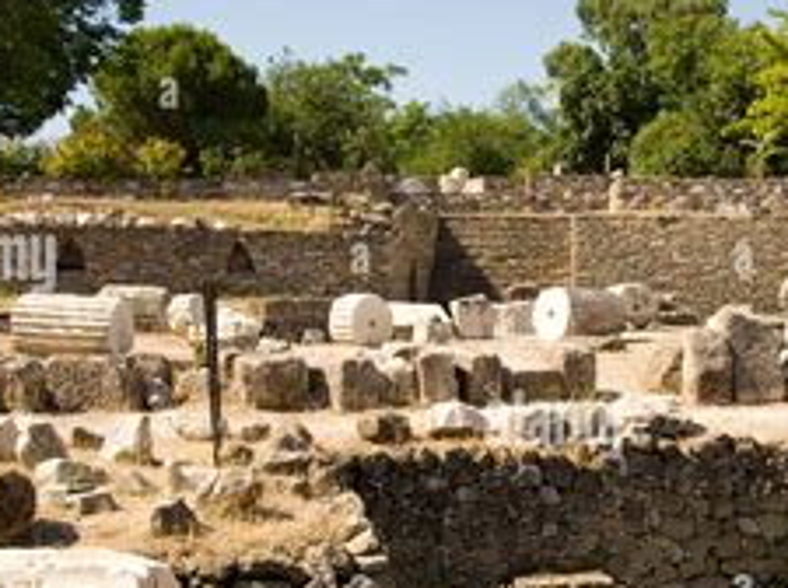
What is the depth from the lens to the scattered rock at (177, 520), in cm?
932.8
